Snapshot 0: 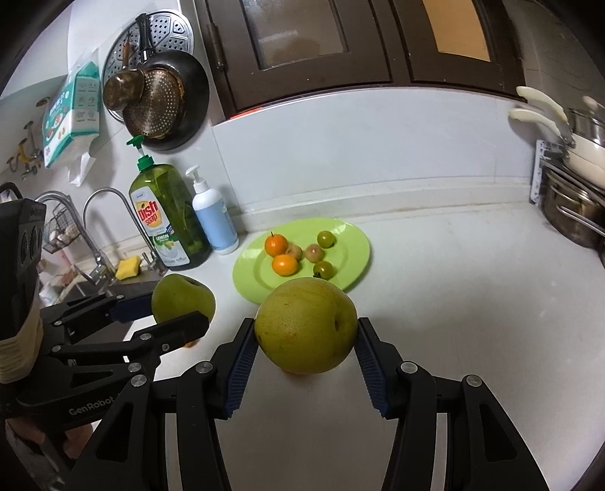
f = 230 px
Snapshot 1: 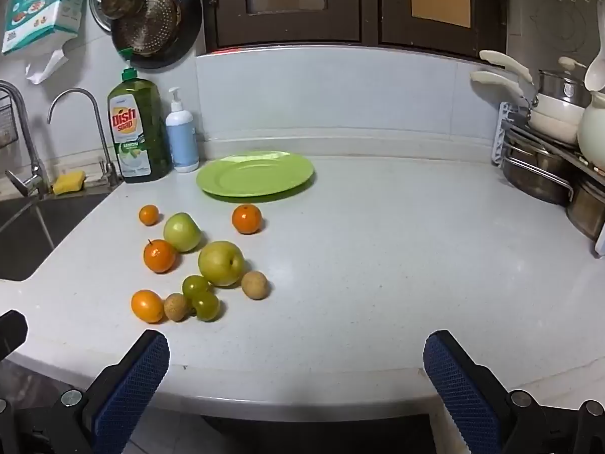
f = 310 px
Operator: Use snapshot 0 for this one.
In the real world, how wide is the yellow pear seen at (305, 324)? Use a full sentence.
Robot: The real width of the yellow pear seen at (305, 324) is roughly 4.8 centimetres.
